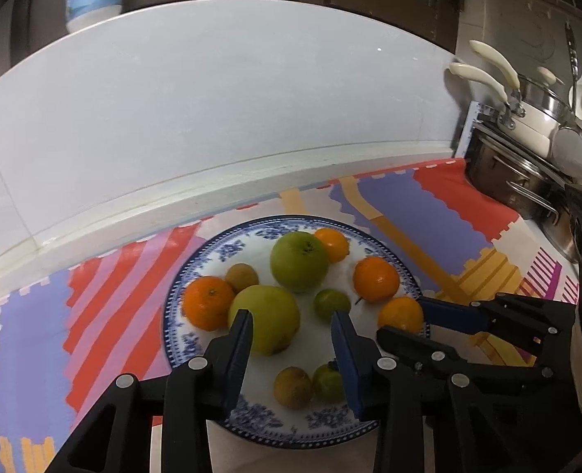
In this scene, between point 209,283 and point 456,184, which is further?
point 456,184

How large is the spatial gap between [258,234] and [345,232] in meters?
0.090

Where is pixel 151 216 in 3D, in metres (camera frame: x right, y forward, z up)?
(-0.148, 0.239, 0.023)

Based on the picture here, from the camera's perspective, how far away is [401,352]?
0.390 feet

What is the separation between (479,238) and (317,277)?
26.6 cm

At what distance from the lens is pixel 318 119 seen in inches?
11.09

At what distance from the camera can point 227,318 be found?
169 mm

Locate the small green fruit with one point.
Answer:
(332,304)

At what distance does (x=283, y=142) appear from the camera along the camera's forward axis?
282 mm

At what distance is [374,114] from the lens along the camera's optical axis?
31.3cm

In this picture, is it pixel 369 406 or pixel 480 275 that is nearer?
pixel 369 406

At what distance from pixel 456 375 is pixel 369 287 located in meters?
0.127

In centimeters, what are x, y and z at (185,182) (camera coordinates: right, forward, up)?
(-11.3, 25.2, 5.9)

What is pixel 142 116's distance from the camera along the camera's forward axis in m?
0.187

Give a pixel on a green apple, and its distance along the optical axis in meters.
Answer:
[299,261], 0.188 meters

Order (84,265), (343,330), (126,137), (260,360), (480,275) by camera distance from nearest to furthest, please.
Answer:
(343,330) → (260,360) → (126,137) → (84,265) → (480,275)

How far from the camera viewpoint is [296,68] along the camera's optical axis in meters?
0.228

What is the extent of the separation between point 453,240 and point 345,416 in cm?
25.8

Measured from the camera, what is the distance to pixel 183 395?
0.191 feet
